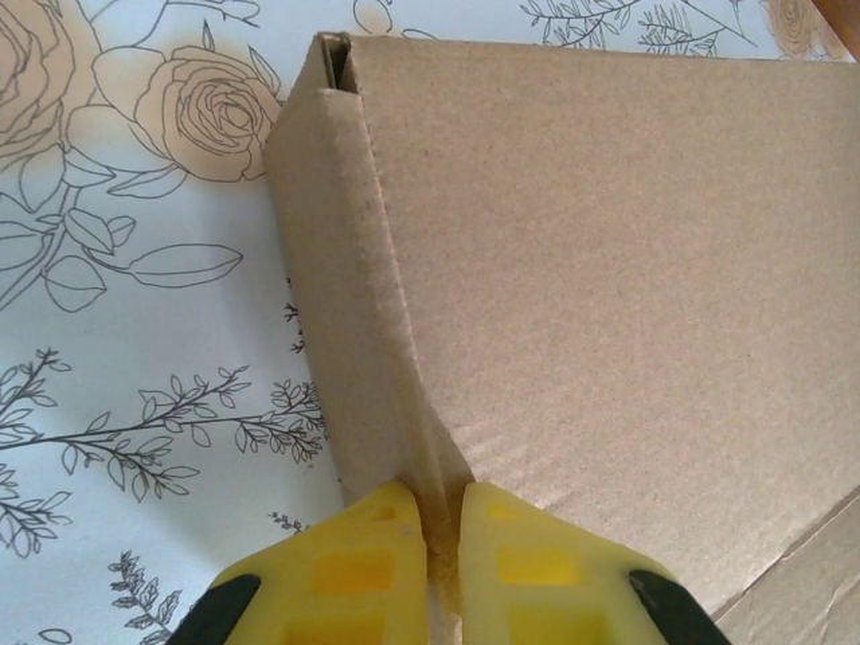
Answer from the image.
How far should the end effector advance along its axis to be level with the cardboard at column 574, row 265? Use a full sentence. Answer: Moving straight along its axis, the tool tip reaches the level of the cardboard after 32mm.
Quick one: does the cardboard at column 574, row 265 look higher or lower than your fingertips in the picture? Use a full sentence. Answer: In the picture, the cardboard at column 574, row 265 appears higher than the fingertips.
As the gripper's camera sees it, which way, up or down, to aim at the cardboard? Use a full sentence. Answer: To be aimed dead at the cardboard, I should move in my camera view up.
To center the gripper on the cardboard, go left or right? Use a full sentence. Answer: To reach the cardboard, the hand has to go right.
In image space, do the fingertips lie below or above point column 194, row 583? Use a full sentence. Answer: The fingertips appear above point column 194, row 583 in the photo.
